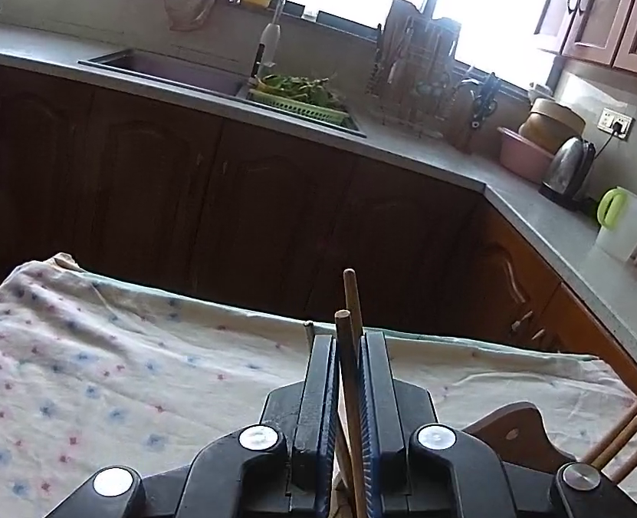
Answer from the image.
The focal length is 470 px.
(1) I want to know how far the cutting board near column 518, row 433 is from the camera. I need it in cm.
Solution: ~19.1 cm
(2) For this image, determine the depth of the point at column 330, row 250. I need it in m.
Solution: ~1.297 m
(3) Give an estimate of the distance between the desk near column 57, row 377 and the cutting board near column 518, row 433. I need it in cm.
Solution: ~33.2 cm
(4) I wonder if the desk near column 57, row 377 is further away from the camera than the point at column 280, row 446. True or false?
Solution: true
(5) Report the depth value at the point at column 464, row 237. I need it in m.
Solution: ~1.271 m
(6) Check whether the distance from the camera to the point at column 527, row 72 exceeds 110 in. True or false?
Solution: false
